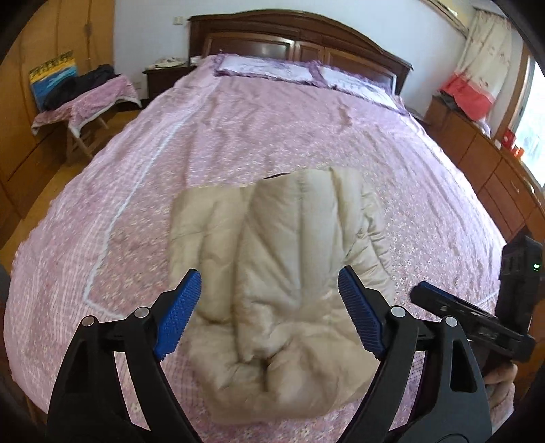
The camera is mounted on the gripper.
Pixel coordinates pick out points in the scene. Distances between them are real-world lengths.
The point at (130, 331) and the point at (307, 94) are 113.4 cm apart.
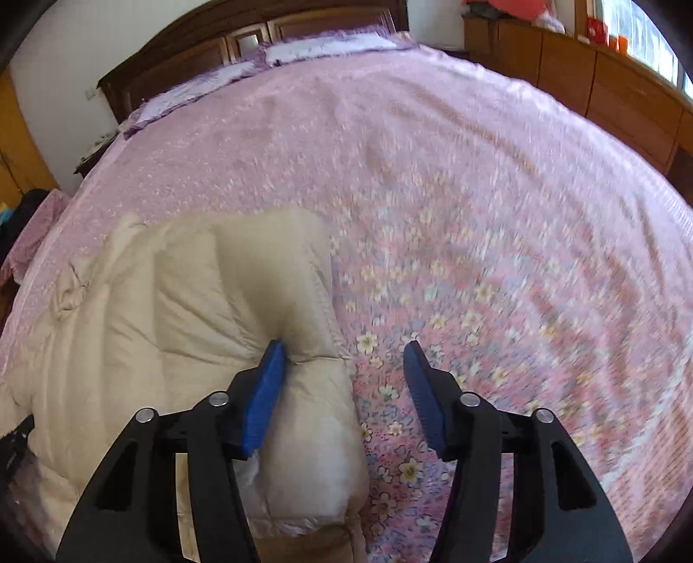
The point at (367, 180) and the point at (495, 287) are 13.2 cm apart.
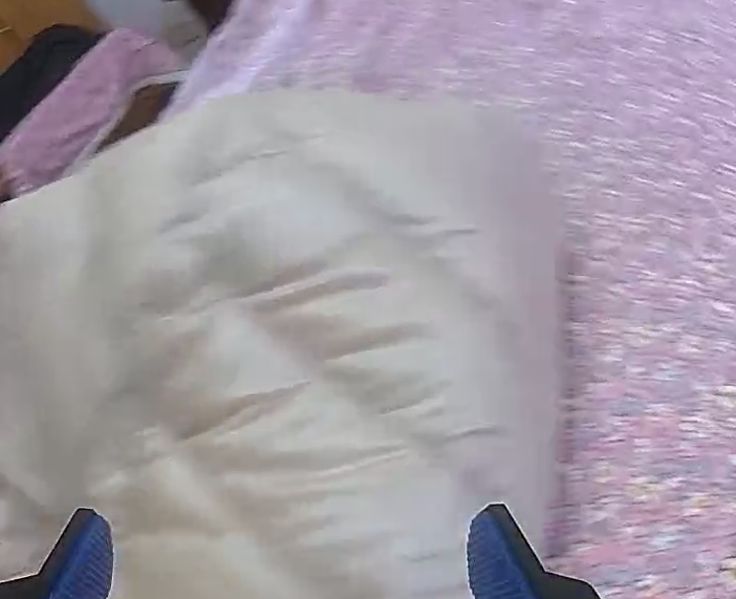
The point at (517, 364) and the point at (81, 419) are 13.8 cm apart.
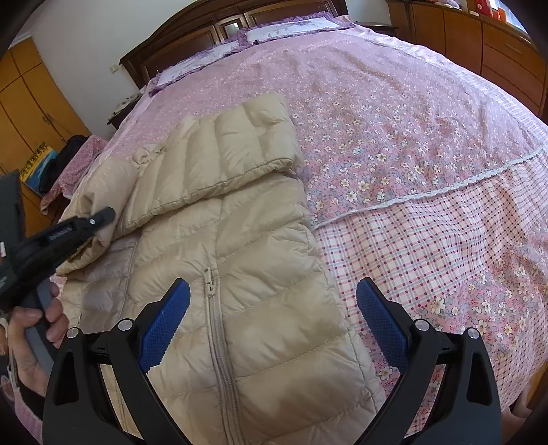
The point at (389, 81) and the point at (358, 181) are 30.1 cm apart.
